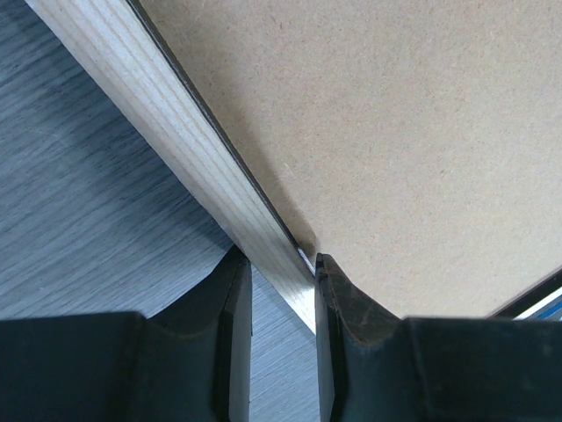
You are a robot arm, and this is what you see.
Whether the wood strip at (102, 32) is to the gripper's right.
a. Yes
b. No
b
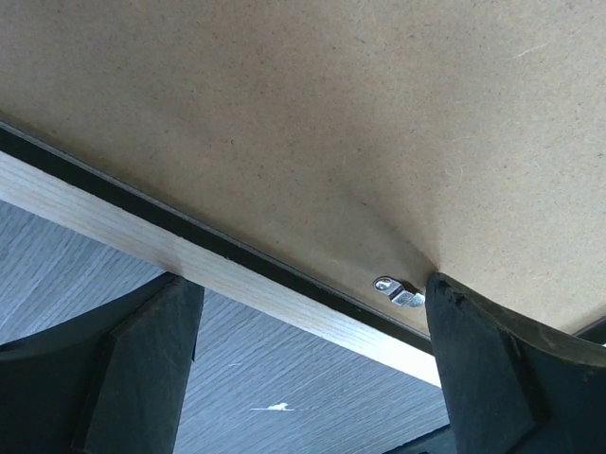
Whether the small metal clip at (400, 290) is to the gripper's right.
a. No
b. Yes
b
